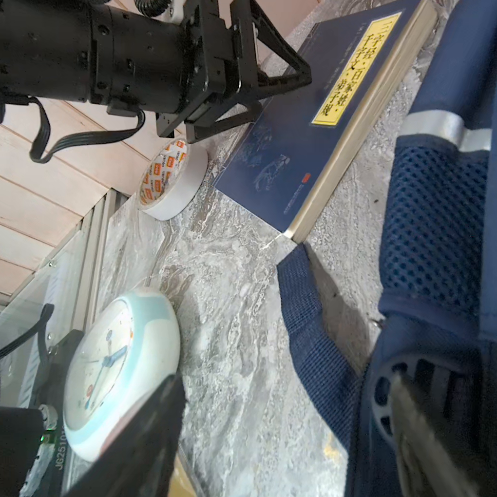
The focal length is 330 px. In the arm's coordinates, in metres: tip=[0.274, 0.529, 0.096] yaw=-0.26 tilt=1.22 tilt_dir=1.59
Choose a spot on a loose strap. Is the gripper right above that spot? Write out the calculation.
Loose strap: pixel (310, 333)
Where the gripper would land: (386, 418)
Error right in the image ≈ -0.028 m
Error up in the image ≈ 0.037 m
Image right, in the arm's axes = (cos(yaw), sin(yaw)) = (cos(-0.26), sin(-0.26)) = (0.966, -0.257)
Image up, in the arm's axes = (-sin(yaw), cos(yaw)) = (0.257, 0.966)
Move = error right · image right + error up · image up = -0.028 · (0.966, -0.257) + 0.037 · (0.257, 0.966) = (-0.018, 0.043) m
Goal = tip + move = (0.274, 0.529) + (-0.018, 0.043) = (0.256, 0.572) m
Distance to move = √((-0.018)² + 0.043²) = 0.047 m
Lined up (within 0.02 m)? 0.047 ≥ 0.02, so no
